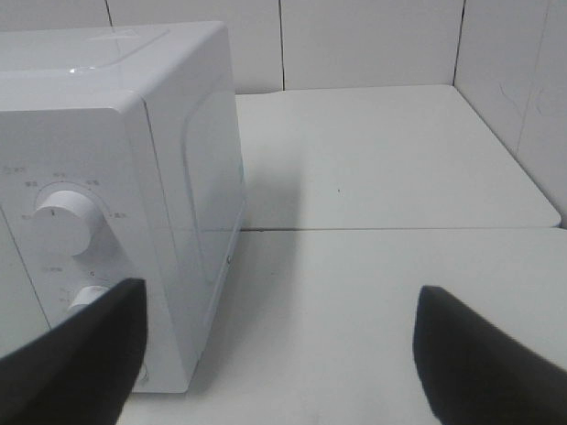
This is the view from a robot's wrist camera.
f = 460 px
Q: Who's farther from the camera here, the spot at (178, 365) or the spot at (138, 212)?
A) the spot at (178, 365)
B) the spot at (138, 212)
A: A) the spot at (178, 365)
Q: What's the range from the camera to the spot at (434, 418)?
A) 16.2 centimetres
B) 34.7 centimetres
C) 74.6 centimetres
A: B) 34.7 centimetres
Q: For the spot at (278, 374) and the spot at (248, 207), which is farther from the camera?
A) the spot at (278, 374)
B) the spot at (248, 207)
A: B) the spot at (248, 207)
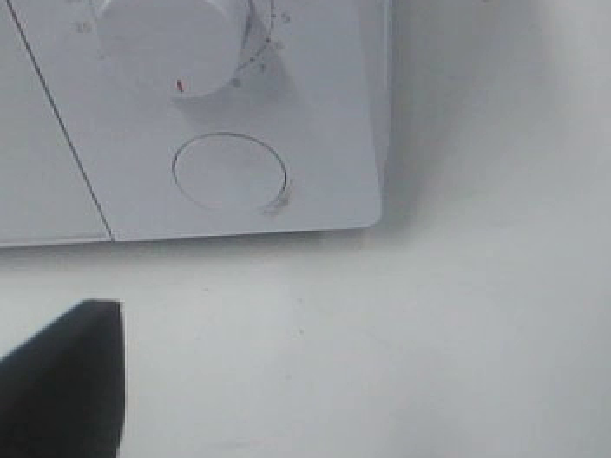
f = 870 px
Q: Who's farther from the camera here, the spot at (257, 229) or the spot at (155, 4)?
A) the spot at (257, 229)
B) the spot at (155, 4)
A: A) the spot at (257, 229)
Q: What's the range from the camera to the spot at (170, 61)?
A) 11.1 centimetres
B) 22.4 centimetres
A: B) 22.4 centimetres
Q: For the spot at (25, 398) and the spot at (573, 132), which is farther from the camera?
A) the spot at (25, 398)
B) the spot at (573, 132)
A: B) the spot at (573, 132)
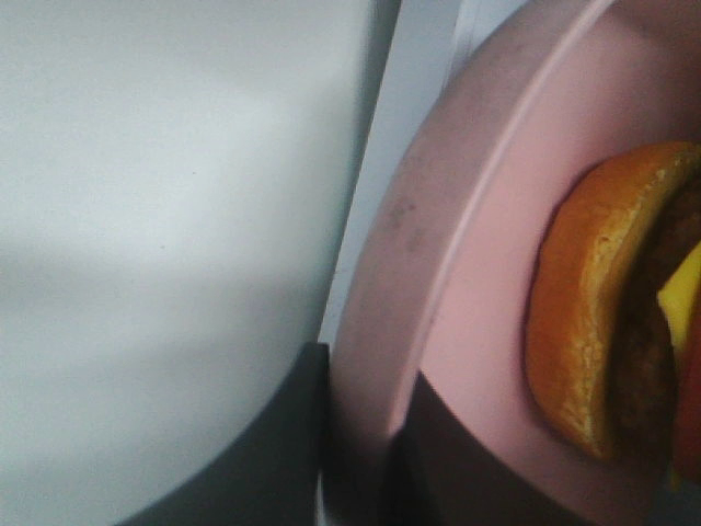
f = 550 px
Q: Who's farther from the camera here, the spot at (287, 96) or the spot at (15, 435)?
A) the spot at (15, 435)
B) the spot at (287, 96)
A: B) the spot at (287, 96)
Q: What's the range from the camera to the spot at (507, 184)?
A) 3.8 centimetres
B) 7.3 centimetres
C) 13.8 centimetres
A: C) 13.8 centimetres
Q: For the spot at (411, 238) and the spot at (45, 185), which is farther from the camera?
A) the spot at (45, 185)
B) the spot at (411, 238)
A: A) the spot at (45, 185)
